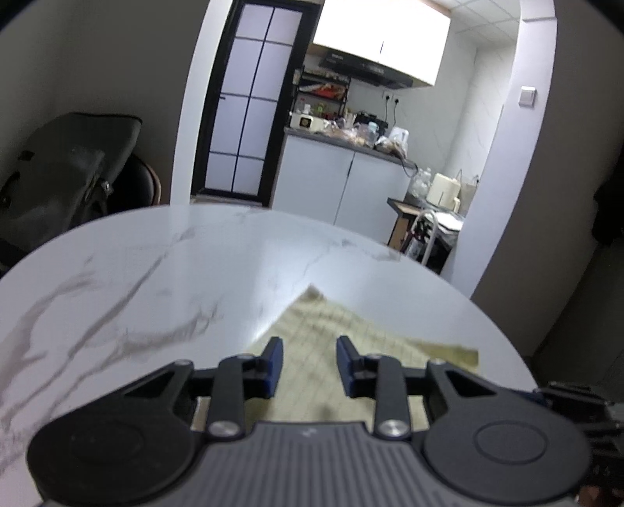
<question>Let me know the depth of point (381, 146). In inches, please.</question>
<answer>76 in.</answer>
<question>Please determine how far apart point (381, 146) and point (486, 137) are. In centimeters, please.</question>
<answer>100 cm.</answer>
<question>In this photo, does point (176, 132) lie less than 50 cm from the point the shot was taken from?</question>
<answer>No.</answer>
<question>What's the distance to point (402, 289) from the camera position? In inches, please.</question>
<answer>14 in.</answer>
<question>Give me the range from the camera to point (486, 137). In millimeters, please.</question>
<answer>1902 mm.</answer>
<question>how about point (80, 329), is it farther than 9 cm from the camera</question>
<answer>Yes.</answer>
